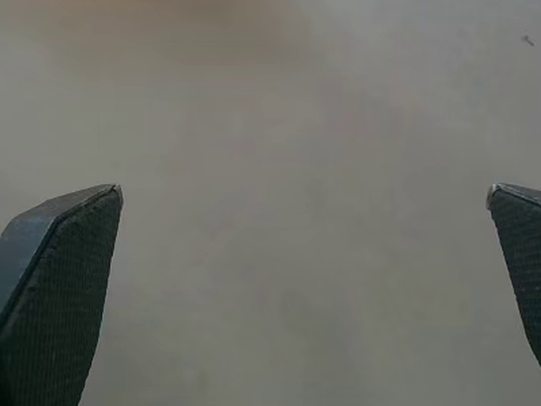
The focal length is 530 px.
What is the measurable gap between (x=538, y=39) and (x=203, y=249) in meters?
0.23

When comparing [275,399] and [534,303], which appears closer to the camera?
[534,303]

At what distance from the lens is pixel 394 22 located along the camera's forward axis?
0.27 m

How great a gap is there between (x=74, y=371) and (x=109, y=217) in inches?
1.14

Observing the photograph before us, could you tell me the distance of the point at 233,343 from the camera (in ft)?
0.48

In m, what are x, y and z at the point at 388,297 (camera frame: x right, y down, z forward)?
(0.035, 0.029, 0.163)

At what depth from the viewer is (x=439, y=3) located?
11.30 inches

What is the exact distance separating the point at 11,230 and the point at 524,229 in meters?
0.08

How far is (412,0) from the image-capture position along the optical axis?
0.935 ft

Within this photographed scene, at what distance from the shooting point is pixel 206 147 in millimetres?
196

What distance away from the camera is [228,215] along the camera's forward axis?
0.585ft

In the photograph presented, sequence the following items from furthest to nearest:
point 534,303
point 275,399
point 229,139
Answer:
1. point 229,139
2. point 275,399
3. point 534,303

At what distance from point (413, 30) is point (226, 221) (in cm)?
15.7

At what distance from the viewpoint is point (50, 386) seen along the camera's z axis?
68mm

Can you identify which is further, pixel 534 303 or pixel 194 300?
pixel 194 300

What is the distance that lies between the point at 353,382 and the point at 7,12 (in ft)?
0.68

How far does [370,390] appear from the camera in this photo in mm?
143

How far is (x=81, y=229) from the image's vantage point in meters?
0.08

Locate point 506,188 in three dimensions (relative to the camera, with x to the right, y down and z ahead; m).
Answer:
(0.043, -0.003, 0.098)

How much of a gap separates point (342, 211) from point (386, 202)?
17mm

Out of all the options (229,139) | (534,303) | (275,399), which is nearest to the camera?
(534,303)

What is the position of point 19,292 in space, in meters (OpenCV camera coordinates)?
(-0.030, 0.011, 0.063)
